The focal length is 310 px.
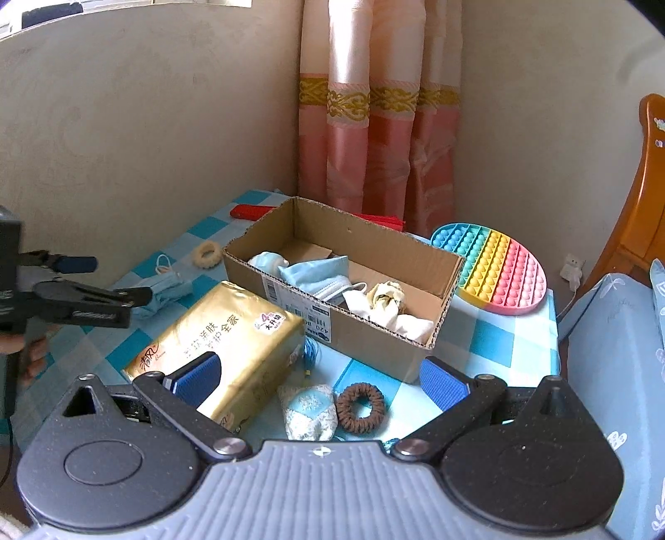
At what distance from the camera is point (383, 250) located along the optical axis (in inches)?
14.35

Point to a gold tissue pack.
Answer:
(220, 349)

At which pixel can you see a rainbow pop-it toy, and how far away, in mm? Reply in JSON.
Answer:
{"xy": [495, 270], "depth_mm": 400}

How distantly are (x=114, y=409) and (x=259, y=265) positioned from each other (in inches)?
10.26

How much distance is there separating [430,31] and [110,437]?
2.616 ft

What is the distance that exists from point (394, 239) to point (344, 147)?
25.2cm

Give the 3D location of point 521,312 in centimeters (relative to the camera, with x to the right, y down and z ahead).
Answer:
(26.2, 3.5, 34.7)

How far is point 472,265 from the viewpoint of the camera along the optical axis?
15.96 inches

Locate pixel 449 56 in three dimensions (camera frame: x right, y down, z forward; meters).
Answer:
(0.348, -0.631, 0.624)

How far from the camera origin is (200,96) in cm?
37.4

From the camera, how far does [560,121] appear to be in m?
0.657

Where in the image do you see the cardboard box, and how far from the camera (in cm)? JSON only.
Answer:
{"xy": [374, 332], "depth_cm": 25.4}

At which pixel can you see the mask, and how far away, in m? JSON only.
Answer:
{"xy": [166, 291], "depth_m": 0.324}

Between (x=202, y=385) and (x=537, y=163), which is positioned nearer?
(x=202, y=385)

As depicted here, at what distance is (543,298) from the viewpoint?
375 mm

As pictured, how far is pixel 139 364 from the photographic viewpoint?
0.693ft

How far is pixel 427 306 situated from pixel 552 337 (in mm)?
189

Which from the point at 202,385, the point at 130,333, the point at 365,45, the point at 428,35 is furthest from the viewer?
the point at 428,35

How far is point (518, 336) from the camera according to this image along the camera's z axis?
0.326 meters

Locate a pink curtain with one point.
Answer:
[374, 137]

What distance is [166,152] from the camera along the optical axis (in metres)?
0.372

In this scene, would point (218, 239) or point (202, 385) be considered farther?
point (218, 239)

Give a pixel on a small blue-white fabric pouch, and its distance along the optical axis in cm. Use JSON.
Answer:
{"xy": [310, 411], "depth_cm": 23.3}
